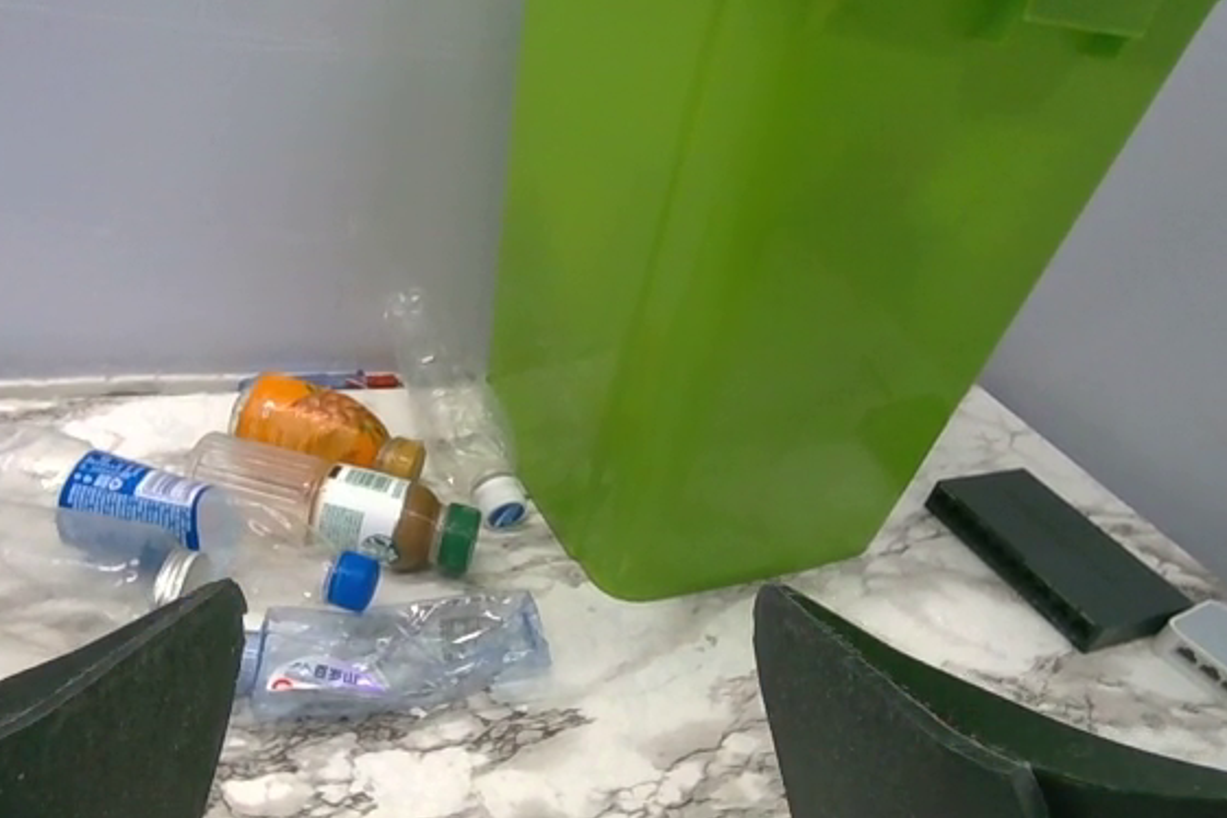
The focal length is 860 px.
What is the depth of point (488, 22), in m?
0.560
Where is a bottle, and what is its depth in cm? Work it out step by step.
Location: (278, 410)
Endpoints: (237, 400), (423, 449)
Size in the image = √((423 - 237)² + (449 - 400)²) = 192 px
Actual size ≈ 11.8 cm
Depth = focal length × actual size / size in the image = 860 × 11.8 / 192 = 52.9 cm
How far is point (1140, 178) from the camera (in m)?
0.736
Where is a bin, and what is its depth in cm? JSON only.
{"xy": [799, 178], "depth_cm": 36.0}
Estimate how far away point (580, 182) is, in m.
0.465
